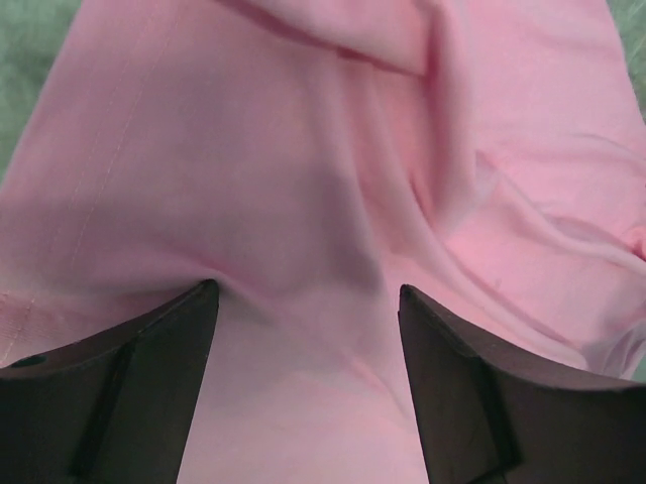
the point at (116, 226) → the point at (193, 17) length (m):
0.069
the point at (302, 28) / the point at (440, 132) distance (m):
0.076
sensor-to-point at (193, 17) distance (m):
0.119
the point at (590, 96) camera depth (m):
0.239
